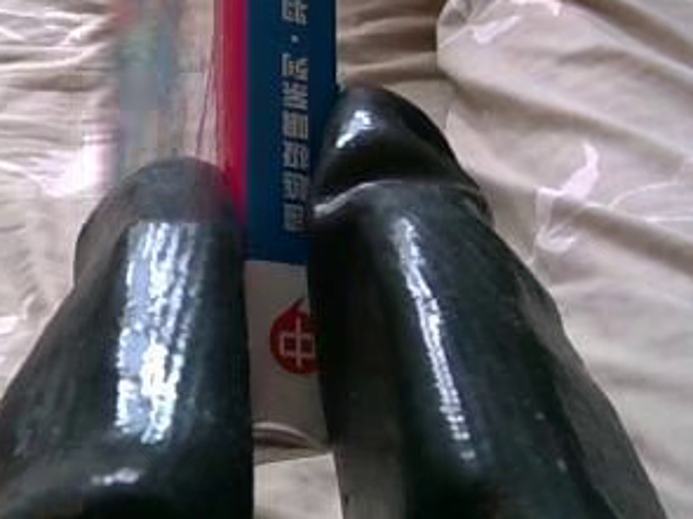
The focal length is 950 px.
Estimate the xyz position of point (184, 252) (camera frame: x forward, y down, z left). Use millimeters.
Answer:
(70, -1, 13)

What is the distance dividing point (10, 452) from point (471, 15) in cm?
59.5

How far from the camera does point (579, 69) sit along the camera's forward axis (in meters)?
0.526

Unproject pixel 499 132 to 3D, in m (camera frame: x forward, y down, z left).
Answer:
(0.540, -0.072, -0.084)

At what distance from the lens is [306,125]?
3.39 inches

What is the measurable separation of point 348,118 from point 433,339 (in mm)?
26

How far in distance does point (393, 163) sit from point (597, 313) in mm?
359

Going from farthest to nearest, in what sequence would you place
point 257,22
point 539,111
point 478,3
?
point 478,3 > point 539,111 > point 257,22

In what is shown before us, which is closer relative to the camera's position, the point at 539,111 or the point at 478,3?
the point at 539,111

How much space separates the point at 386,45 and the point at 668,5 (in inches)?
8.09

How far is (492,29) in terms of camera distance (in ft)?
1.946

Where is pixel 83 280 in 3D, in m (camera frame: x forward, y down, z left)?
(0.073, 0.002, 0.021)

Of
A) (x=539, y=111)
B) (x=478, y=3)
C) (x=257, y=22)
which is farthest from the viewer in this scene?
(x=478, y=3)

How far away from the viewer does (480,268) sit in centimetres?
7.1

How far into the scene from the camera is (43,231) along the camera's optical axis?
53.3 centimetres

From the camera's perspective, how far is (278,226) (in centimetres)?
8.4

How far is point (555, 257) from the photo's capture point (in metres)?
0.455

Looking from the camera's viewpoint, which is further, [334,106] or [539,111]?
[539,111]

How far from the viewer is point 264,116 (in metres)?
0.086

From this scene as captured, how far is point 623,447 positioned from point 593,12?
52.6 cm

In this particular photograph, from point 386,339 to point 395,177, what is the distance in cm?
1.8

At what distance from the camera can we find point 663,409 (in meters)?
0.380
